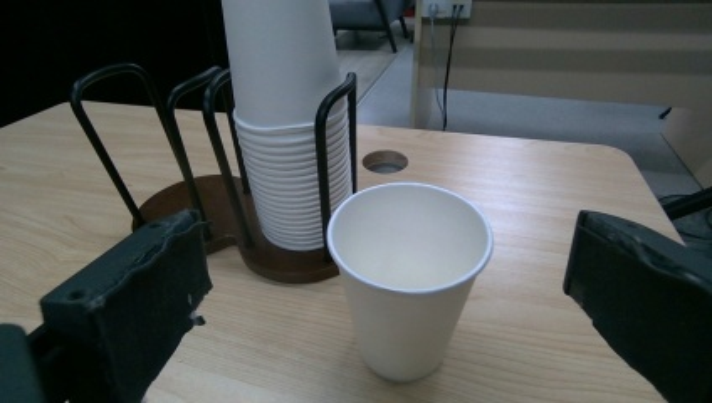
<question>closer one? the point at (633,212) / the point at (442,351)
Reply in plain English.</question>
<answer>The point at (442,351) is closest.</answer>
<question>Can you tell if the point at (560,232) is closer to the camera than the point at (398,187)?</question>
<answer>no</answer>
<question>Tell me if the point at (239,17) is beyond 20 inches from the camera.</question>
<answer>no</answer>
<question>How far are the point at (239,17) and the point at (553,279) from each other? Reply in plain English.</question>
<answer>Straight line: 10.2 inches.</answer>
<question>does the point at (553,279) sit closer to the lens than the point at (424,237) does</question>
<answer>no</answer>
